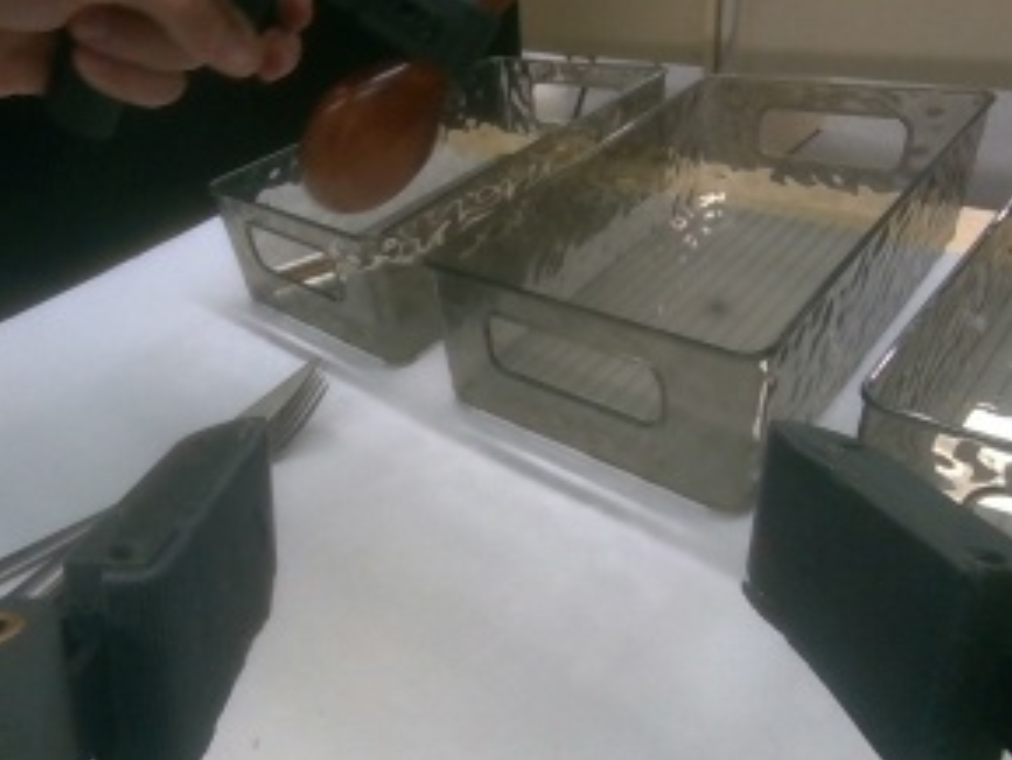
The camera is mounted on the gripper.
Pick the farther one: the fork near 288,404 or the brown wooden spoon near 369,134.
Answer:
the fork
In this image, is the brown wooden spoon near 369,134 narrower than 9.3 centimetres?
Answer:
yes
